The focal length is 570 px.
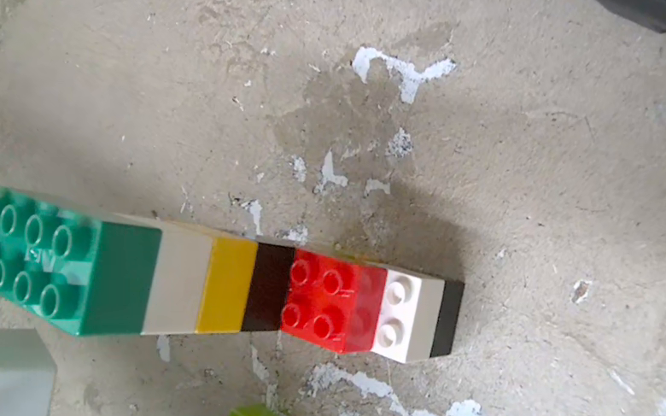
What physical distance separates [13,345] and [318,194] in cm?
14.6

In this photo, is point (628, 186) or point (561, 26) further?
point (561, 26)

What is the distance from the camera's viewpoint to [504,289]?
23.8 centimetres

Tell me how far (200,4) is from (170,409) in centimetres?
23.2

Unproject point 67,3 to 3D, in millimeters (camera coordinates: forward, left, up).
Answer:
(493, 190, 141)

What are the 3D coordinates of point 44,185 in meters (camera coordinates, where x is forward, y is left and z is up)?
(0.479, 0.203, 0.013)

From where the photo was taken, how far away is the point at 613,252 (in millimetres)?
211

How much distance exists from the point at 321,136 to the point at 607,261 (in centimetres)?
16.2

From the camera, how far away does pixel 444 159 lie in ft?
0.874

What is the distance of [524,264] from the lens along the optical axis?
23.4 cm

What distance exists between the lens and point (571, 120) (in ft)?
0.753

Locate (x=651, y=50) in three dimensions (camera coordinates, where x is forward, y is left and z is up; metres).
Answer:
(0.213, -0.127, 0.059)

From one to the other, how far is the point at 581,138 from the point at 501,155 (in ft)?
0.118

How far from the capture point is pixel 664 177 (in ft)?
0.664

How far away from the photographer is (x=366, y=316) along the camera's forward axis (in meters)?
0.220

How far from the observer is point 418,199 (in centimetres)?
27.2

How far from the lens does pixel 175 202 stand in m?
0.384

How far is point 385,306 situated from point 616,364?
0.305 feet

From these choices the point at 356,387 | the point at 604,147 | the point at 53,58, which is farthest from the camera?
the point at 53,58

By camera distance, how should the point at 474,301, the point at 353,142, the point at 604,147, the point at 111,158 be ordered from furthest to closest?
the point at 111,158 → the point at 353,142 → the point at 474,301 → the point at 604,147

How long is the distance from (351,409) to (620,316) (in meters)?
0.136

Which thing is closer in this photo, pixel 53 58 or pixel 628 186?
pixel 628 186

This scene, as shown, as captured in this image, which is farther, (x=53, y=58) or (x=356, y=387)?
(x=53, y=58)
